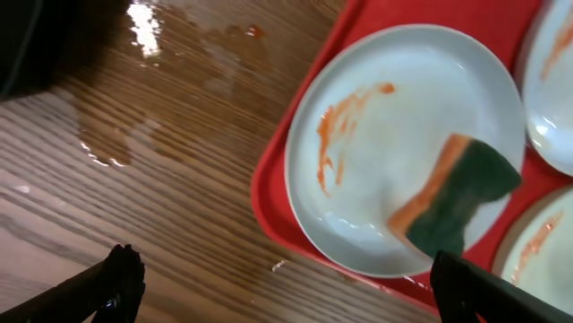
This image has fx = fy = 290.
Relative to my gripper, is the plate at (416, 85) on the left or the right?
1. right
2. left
1
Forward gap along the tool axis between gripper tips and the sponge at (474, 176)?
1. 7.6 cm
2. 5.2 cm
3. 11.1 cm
3
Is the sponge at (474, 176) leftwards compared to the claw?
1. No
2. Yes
1
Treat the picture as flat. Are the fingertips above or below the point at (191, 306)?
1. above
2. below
1
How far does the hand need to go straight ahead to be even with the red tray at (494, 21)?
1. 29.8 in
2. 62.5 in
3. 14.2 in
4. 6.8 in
4
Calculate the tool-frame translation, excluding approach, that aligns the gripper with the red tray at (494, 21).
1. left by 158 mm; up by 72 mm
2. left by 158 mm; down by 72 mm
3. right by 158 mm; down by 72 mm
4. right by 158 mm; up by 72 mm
4
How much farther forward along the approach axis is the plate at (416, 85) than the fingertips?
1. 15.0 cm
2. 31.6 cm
1
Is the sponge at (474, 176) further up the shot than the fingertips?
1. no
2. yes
2
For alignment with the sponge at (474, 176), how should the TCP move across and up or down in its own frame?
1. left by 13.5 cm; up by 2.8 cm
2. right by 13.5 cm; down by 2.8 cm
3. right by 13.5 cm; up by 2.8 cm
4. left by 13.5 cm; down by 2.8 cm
2
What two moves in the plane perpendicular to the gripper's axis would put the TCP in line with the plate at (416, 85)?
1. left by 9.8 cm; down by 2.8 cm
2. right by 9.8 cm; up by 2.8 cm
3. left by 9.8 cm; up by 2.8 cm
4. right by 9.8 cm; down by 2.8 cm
2
